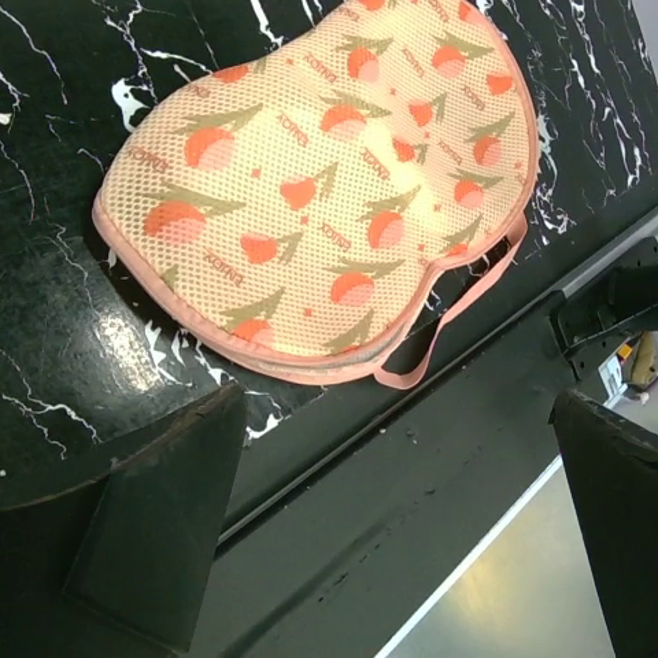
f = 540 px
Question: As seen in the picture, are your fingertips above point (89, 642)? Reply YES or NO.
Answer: YES

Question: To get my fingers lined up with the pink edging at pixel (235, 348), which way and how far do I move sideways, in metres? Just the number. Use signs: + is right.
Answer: -0.084

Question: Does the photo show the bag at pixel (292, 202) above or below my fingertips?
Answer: above

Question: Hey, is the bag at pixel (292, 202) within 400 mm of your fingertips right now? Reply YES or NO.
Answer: YES

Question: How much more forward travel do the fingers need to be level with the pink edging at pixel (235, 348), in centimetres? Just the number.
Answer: 8.2

